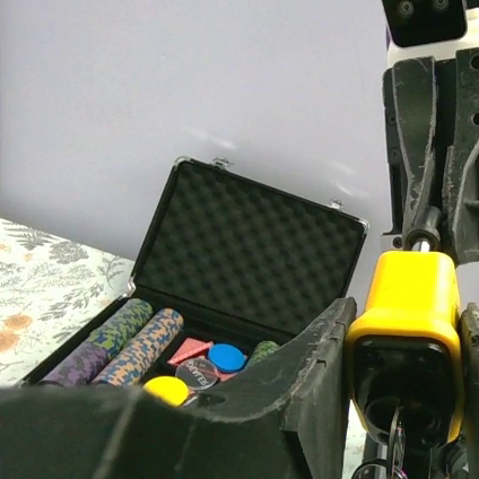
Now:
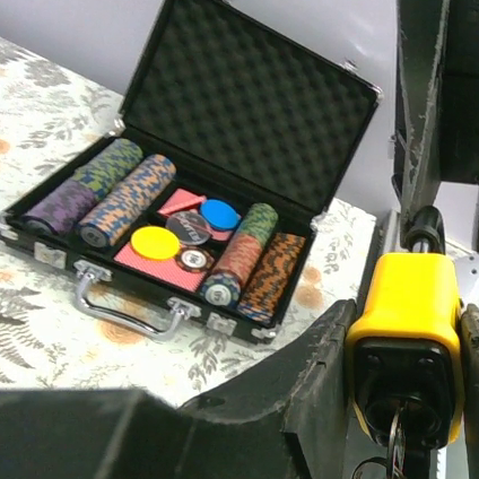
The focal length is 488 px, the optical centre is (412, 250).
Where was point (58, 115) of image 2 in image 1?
[76, 287]
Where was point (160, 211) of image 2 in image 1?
[170, 361]
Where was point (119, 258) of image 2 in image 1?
hidden
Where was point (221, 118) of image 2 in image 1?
[224, 267]
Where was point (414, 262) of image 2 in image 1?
moved
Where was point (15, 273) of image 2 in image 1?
hidden
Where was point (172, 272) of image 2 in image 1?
hidden
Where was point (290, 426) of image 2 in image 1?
on the gripper
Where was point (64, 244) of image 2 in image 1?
hidden
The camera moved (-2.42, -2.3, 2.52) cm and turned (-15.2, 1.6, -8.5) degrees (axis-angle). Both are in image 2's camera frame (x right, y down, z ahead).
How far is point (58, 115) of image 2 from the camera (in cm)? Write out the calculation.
Match in image 1: (76, 287)
Lens distortion: too large to triangulate
Depth by eye ≈ 65.1 cm
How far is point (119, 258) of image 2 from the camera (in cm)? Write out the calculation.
Match in image 1: hidden, so can't triangulate
Depth by eye ≈ 52.4 cm
